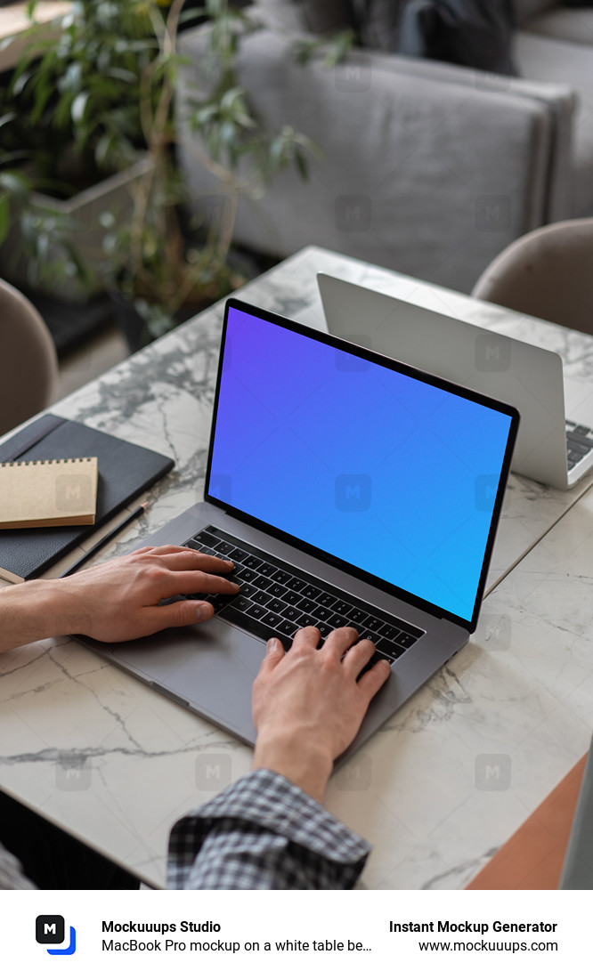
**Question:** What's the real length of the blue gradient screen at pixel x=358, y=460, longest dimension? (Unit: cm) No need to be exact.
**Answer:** Approx. 34 centimetres

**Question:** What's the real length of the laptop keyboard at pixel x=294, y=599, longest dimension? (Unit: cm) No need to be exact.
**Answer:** Approx. 27 centimetres

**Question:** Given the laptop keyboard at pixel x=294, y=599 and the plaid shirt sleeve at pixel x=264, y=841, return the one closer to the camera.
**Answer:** The plaid shirt sleeve

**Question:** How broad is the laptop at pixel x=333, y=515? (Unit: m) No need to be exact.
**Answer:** Approx. 0.33 metres

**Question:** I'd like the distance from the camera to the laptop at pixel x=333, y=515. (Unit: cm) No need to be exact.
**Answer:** Approx. 155 centimetres

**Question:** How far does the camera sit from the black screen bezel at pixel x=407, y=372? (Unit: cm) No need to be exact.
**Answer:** Approx. 146 centimetres

